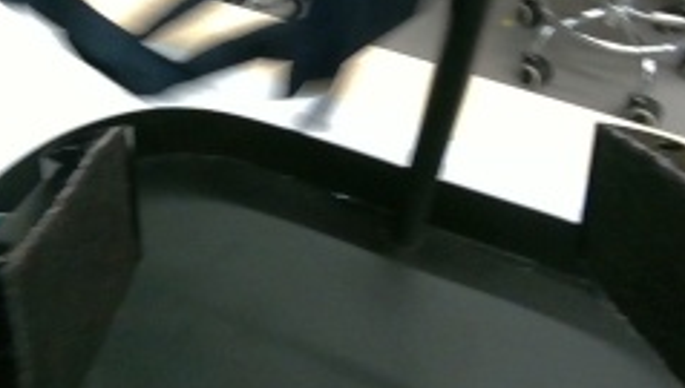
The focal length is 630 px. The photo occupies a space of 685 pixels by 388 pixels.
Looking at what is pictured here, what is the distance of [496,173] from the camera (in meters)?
0.293

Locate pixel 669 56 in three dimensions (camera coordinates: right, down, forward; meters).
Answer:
(0.754, -0.323, 1.486)

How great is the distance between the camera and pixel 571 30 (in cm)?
142.5

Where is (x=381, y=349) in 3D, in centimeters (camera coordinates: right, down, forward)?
(1.3, 5.5, 23.3)

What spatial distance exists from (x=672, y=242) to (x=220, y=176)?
20.6cm

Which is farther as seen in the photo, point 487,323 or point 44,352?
point 487,323

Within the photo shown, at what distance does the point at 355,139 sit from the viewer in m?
0.302

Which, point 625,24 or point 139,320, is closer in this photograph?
point 139,320

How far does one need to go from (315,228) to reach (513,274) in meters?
0.080

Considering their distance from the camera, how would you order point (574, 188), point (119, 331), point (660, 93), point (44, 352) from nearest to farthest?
point (44, 352), point (119, 331), point (574, 188), point (660, 93)

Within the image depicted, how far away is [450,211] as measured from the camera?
0.252 meters

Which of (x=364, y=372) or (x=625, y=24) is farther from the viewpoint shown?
(x=625, y=24)

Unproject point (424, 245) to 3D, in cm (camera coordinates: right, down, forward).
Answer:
(3.3, 2.0, 26.0)

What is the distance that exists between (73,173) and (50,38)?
0.917ft

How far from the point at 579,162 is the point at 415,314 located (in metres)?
0.119

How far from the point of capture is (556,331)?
24.2 centimetres

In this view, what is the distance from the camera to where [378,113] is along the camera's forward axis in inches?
12.39

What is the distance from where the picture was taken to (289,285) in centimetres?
24.5

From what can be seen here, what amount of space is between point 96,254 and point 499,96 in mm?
271

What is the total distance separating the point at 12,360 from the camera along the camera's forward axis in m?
0.068

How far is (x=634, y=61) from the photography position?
4.791 feet

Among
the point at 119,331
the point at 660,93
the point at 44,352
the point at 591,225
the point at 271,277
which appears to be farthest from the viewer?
the point at 660,93

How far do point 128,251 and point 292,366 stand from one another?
136 millimetres
